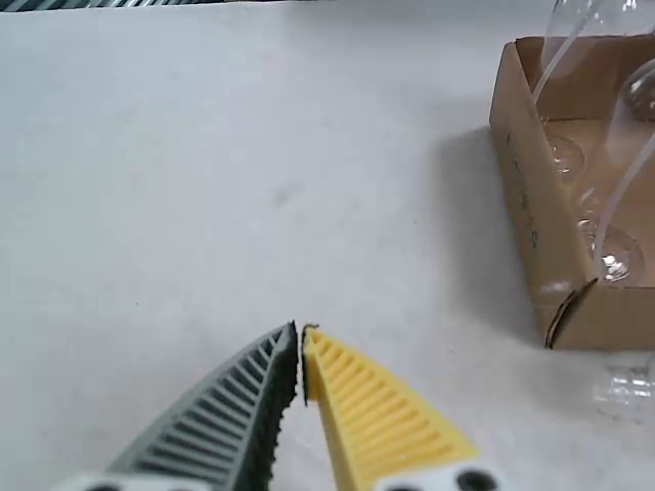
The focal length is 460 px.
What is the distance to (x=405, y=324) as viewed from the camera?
0.844 feet

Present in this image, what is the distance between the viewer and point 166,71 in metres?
0.438

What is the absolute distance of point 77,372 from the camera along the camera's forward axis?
258 mm

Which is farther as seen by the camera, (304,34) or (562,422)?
(304,34)

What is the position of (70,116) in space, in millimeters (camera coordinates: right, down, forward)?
(-229, -117, 411)

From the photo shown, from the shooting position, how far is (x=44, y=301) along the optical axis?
29.0cm

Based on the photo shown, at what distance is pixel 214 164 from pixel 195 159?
0.018 meters

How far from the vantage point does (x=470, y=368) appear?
240 millimetres

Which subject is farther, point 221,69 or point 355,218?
point 221,69

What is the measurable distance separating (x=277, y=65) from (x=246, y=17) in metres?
0.101

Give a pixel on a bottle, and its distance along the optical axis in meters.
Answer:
(627, 389), 0.225 meters

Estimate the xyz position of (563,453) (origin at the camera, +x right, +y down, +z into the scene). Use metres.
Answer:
(0.109, 0.095, 0.215)

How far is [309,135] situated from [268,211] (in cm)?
8.2

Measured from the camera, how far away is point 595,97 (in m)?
0.329

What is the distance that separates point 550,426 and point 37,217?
13.95 inches

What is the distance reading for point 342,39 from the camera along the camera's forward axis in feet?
1.445

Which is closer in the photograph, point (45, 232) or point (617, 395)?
point (617, 395)

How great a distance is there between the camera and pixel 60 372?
0.850ft

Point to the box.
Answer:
[531, 215]
